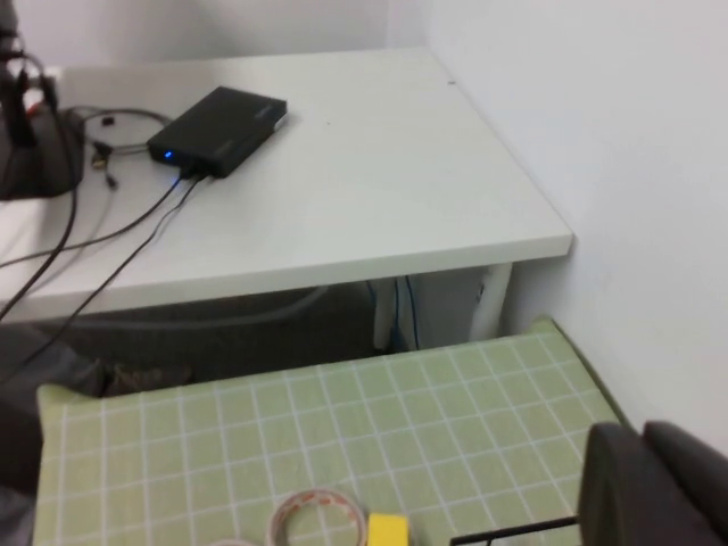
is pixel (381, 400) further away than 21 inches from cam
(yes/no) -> Yes
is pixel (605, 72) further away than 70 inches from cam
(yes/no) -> No
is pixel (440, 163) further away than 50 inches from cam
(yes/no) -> No
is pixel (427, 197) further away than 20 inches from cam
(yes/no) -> Yes
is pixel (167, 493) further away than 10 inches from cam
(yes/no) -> Yes
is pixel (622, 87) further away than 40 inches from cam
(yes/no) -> No
